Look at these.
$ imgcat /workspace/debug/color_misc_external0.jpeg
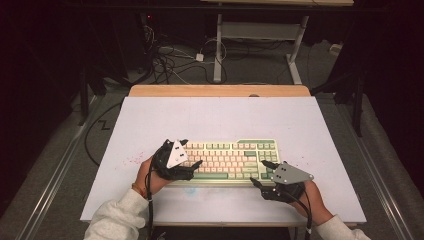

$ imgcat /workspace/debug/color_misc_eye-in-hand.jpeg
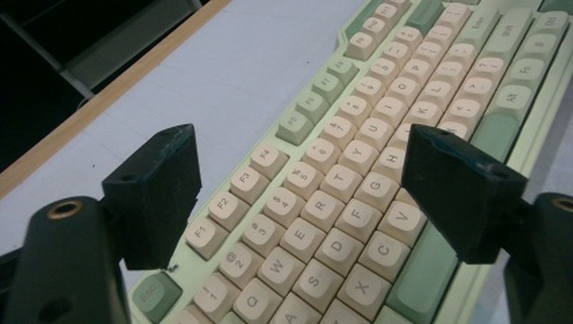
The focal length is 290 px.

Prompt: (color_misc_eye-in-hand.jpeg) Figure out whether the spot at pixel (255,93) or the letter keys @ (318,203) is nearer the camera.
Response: the letter keys @ (318,203)

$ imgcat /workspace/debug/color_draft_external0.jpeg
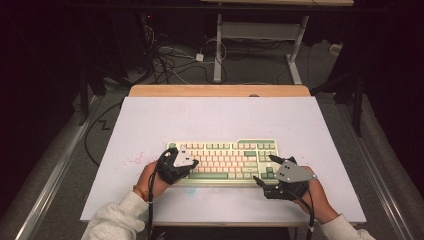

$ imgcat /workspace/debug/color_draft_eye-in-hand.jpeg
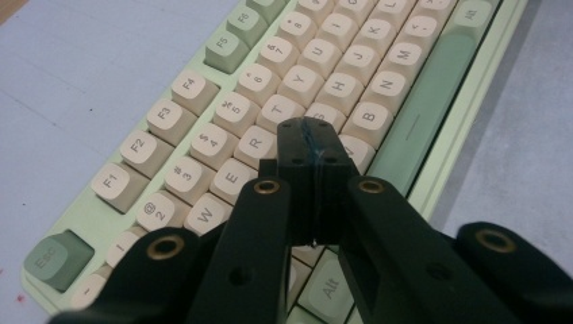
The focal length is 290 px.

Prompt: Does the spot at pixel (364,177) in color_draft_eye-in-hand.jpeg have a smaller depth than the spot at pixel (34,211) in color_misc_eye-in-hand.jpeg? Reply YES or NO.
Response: YES

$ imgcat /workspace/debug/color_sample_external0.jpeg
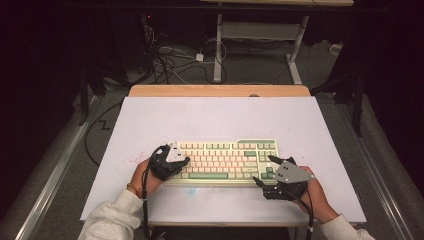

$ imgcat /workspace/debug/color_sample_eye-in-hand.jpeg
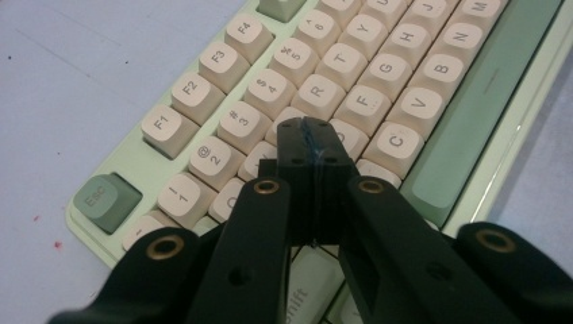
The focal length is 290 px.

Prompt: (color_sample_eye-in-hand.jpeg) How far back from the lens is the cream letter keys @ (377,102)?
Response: approximately 116 mm

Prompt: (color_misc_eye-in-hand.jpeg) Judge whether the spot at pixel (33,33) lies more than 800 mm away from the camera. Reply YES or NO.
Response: YES

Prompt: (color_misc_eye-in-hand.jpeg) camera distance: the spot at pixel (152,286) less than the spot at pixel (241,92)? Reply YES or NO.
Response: YES

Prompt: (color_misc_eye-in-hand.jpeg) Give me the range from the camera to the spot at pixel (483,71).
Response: approximately 174 mm

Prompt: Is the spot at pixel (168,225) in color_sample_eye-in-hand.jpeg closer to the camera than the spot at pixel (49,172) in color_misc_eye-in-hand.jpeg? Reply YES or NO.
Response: YES

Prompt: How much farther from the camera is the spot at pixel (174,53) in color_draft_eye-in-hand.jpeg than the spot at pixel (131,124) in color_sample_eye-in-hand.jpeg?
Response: 38 mm

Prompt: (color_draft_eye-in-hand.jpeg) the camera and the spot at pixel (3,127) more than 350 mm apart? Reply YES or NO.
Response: NO

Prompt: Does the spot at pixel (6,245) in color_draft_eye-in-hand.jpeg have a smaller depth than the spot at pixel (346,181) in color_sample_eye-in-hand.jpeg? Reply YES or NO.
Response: NO

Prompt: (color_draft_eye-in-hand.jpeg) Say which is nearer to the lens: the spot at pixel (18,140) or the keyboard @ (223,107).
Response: the keyboard @ (223,107)

